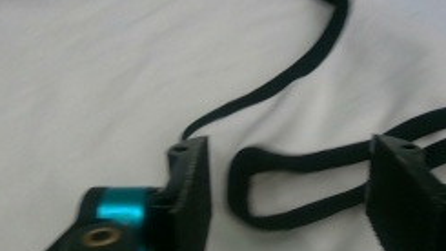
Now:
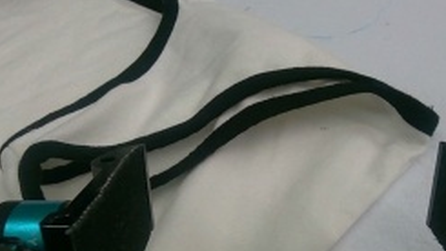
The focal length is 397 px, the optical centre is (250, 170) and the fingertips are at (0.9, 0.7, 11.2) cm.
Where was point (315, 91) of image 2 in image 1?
out of view
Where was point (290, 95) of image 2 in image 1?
out of view
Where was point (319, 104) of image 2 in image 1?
out of view
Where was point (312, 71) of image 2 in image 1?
out of view
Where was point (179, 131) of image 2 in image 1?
[366, 151]
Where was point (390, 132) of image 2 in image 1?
out of view
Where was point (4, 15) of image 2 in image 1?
out of view
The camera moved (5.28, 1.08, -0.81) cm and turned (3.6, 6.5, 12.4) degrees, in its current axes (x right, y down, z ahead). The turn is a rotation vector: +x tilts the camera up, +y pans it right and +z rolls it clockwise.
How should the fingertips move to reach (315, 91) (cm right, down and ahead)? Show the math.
In image 1: out of view, so can't triangulate
Depth by eye ≈ 16.3 cm
Right of the camera = (x - centre x) * depth / focal length = (315 - 250) * 16.3 / 397 = 2.7 cm
Down from the camera = (y - centre y) * depth / focal length = (91 - 170) * 16.3 / 397 = -3.2 cm
From the fingertips = (right, down, depth) - fingertips = (2.7, -3.2, 16.3) - (0.9, 0.7, 11.2) = (1.8, -3.9, 5.1) cm
Between the fingers? no
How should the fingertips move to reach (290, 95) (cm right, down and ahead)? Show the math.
In image 1: out of view, so can't triangulate
Depth by eye ≈ 16.3 cm
Right of the camera = (x - centre x) * depth / focal length = (290 - 250) * 16.3 / 397 = 1.6 cm
Down from the camera = (y - centre y) * depth / focal length = (95 - 170) * 16.3 / 397 = -3.1 cm
From the fingertips = (right, down, depth) - fingertips = (1.6, -3.1, 16.3) - (0.9, 0.7, 11.2) = (0.7, -3.8, 5.1) cm
Between the fingers? no
